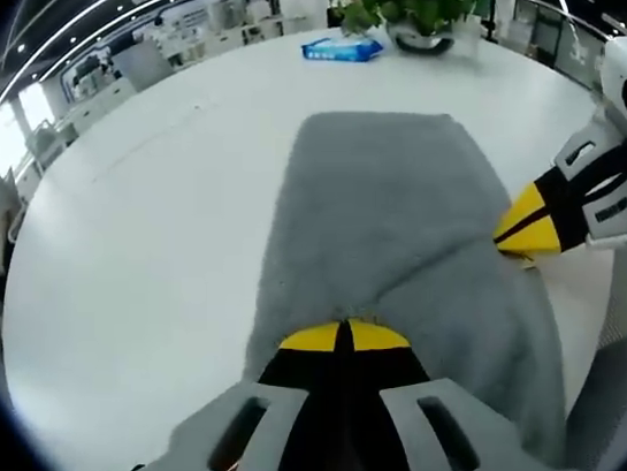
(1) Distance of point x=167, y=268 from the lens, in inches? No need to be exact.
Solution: It's roughly 7 inches from the lens.
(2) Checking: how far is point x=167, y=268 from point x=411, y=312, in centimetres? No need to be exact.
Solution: Around 18 centimetres, point to point.
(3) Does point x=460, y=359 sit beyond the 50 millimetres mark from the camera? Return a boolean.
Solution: true
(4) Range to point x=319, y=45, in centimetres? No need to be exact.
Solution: About 44 centimetres.
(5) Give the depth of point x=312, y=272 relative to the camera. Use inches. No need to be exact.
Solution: Depth: 6 inches.
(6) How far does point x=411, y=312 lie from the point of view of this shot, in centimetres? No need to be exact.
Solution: Looks like 12 centimetres.
